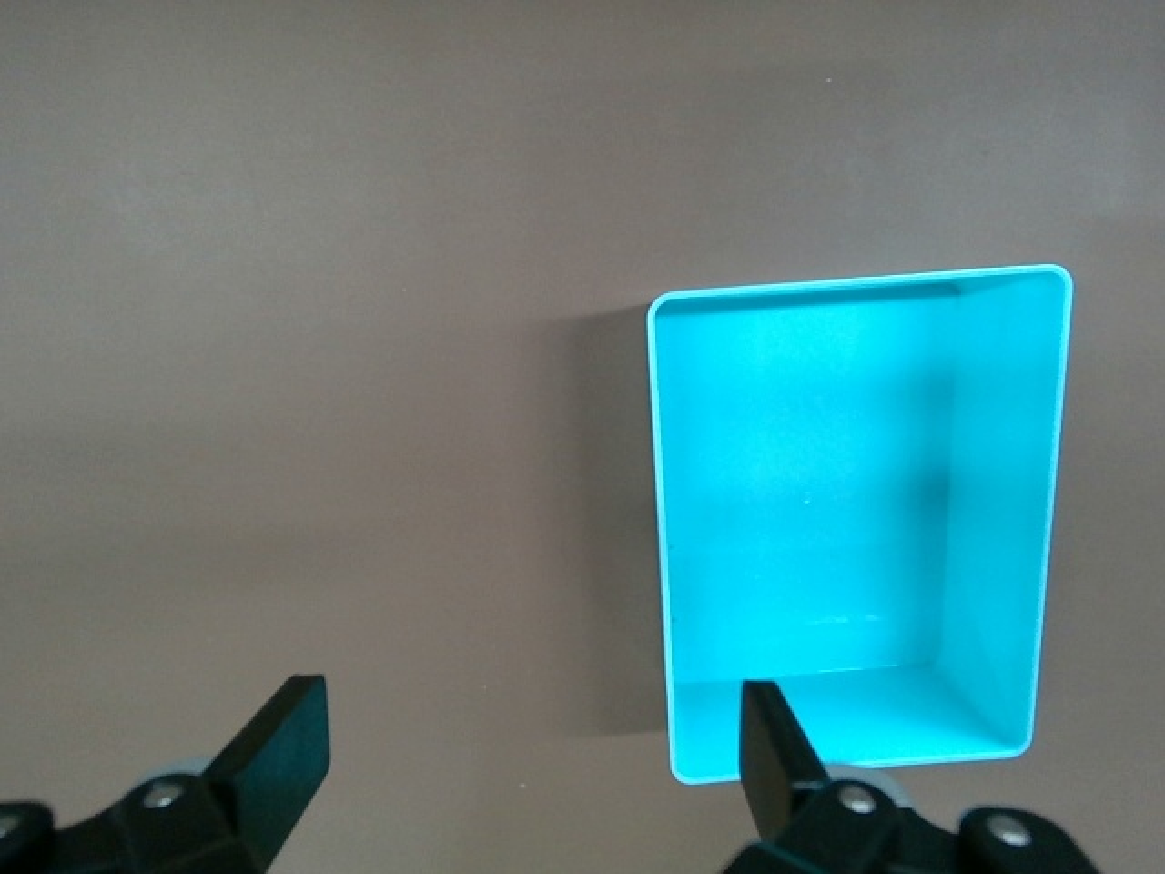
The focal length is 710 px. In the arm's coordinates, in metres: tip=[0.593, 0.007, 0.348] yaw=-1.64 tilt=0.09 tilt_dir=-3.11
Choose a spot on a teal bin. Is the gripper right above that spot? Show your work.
Teal bin: at (860, 428)
Going straight down, the gripper lands at: (562, 423)
Error right in the image ~ 0.217 m
Error up in the image ~ -0.007 m
Image right, in the arm's axes = (cos(yaw), sin(yaw)) = (cos(-1.64), sin(-1.64)) = (-0.069, -0.998)
Image up, in the arm's axes = (-sin(yaw), cos(yaw)) = (0.998, -0.069)
Move = error right * image right + error up * image up = 0.217 * (-0.069, -0.998) + (-0.007) * (0.998, -0.069) = (-0.022, -0.216) m
Target = tip + move = (0.593, 0.007) + (-0.022, -0.216) = (0.571, -0.209) m
Length of the move = sqrt((-0.022)**2 + (-0.216)**2) = 0.217 m
Lined up (within 0.02 m)? 0.217 >= 0.02, so no
